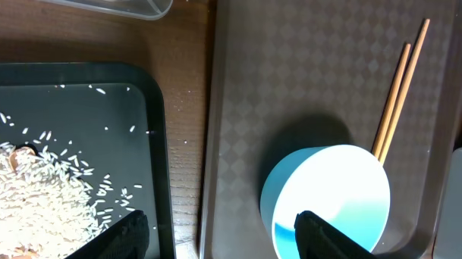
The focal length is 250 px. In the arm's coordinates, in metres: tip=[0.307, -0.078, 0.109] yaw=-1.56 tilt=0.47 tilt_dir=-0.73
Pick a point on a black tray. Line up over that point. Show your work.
Black tray: at (71, 110)
Where the gripper would land: (174, 161)
Gap right in the picture: about -0.073 m
Gap up in the picture: about 0.042 m
Picture right, in the arm's axes = (cos(yaw), sin(yaw)) = (cos(-1.56), sin(-1.56)) = (0.011, -1.000)
Picture up, in the arm's axes = (-sin(yaw), cos(yaw)) = (1.000, 0.011)
Move = gap right * picture right + gap up * picture up = -0.073 * (0.011, -1.000) + 0.042 * (1.000, 0.011) = (0.041, 0.073) m
New position = tip + move = (0.307, -0.078) + (0.041, 0.073) = (0.348, -0.005) m
Distance to move = sqrt(0.041^2 + 0.073^2) = 0.084 m
Lined up to begin with (within 0.02 m)? 0.084 >= 0.02, so no
